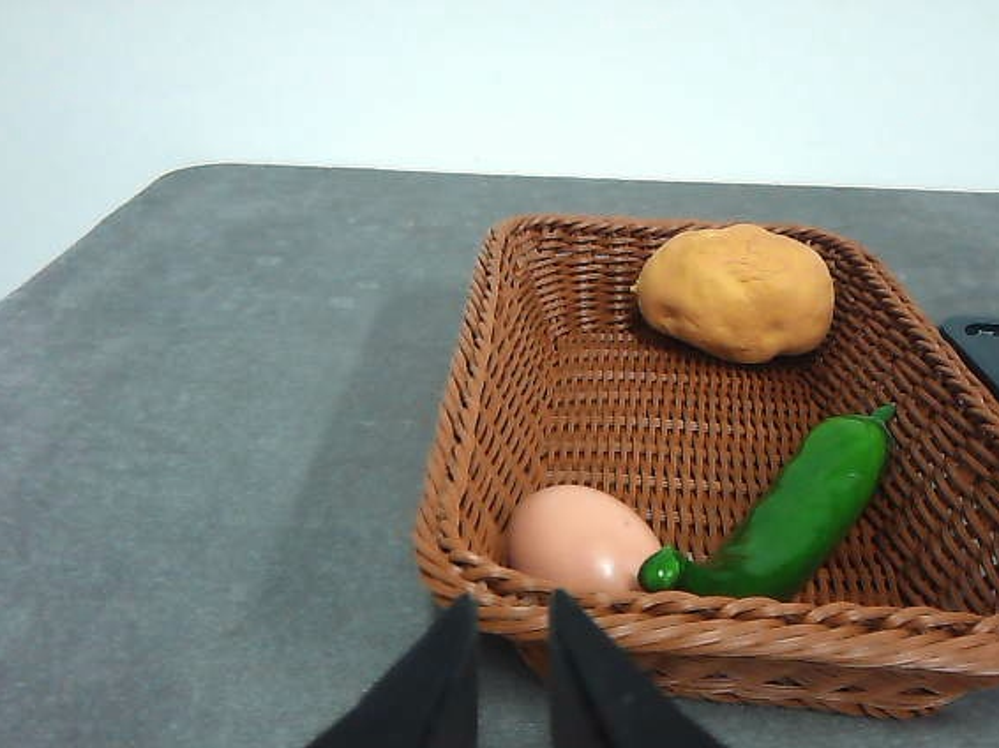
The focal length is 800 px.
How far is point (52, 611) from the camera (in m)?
0.270
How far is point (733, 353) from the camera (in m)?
0.390
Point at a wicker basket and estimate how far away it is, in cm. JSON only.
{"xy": [604, 383], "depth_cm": 38.9}
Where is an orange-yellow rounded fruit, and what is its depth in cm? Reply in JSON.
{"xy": [742, 291], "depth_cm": 37.0}
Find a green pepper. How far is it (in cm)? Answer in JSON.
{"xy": [789, 533], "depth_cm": 26.4}
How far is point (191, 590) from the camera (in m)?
0.281
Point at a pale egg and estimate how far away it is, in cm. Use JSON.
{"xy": [578, 538], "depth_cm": 24.1}
